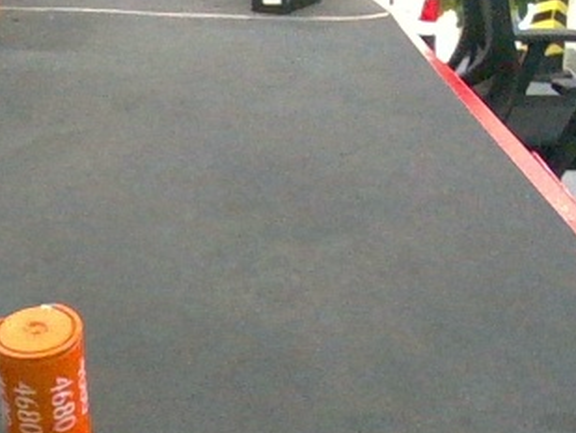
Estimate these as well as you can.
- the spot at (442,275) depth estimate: 24.1 inches
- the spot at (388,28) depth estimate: 57.0 inches
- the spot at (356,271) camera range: 23.9 inches
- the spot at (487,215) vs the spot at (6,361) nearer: the spot at (6,361)
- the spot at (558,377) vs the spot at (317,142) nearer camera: the spot at (558,377)
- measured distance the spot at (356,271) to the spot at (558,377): 6.8 inches
